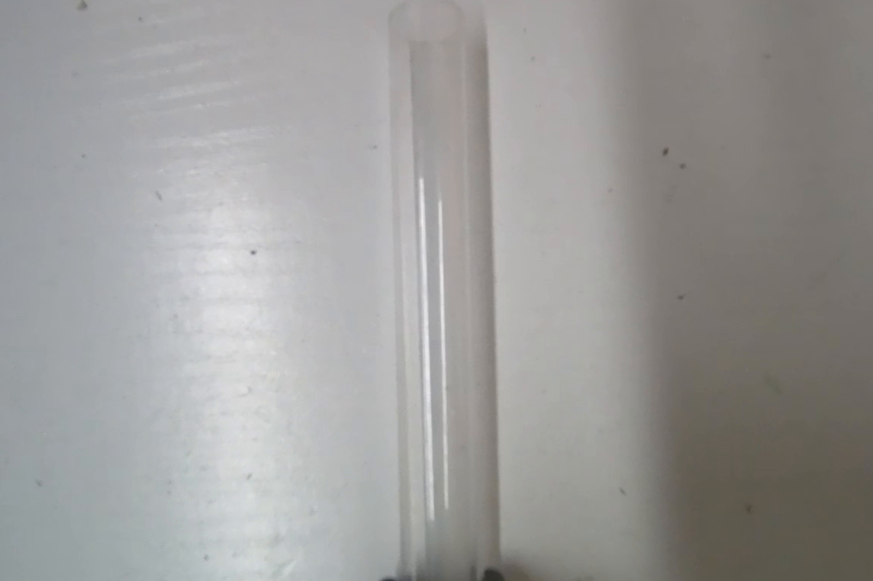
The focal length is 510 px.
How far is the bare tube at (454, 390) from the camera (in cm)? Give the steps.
Real size ≈ 1.8 cm
Edges: (399, 392), (495, 390)
Size in pixels = √((495 − 399)² + (392 − 390)²) = 96 px
Distance = focal length × real size / size in pixels = 510 × 1.8 / 96 = 9.6 cm
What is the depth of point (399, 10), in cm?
10.4
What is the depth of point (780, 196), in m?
0.100
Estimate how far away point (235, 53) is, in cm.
10.4
